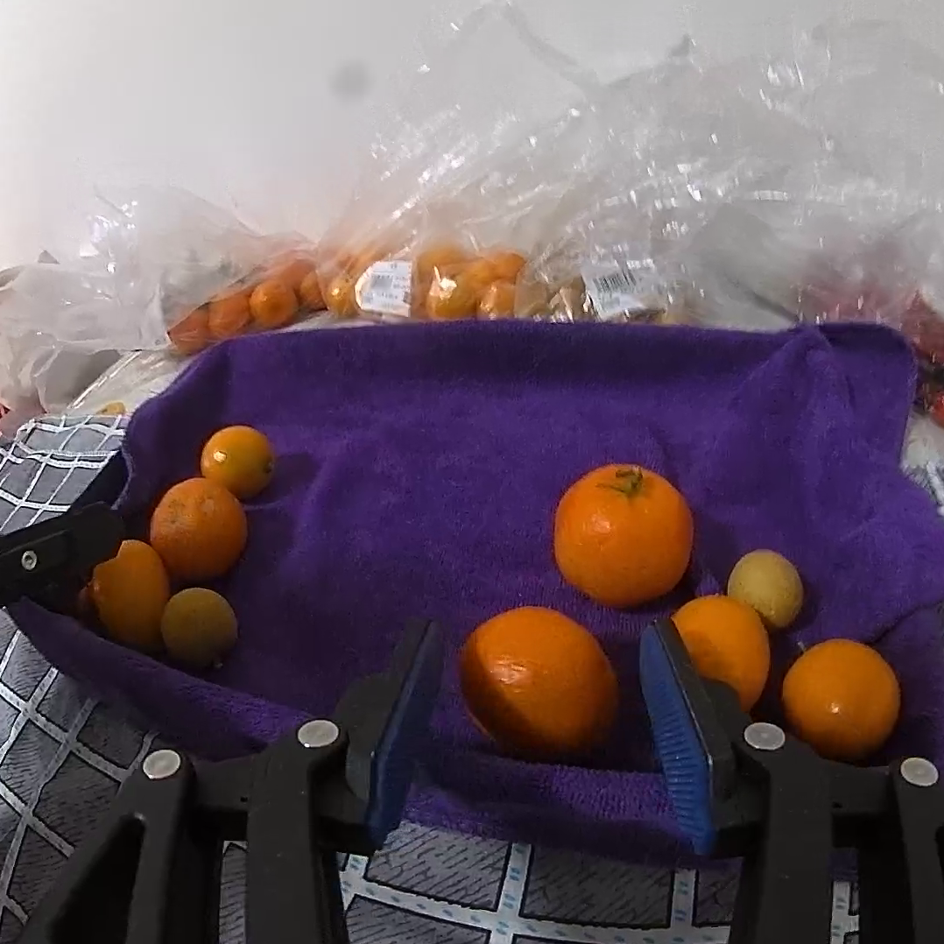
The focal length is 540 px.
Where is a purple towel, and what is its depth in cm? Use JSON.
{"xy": [444, 444], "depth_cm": 23.7}
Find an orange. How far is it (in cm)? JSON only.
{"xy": [538, 680], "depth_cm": 11.4}
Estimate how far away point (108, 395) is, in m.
0.339
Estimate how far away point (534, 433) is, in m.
0.238
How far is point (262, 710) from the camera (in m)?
0.111
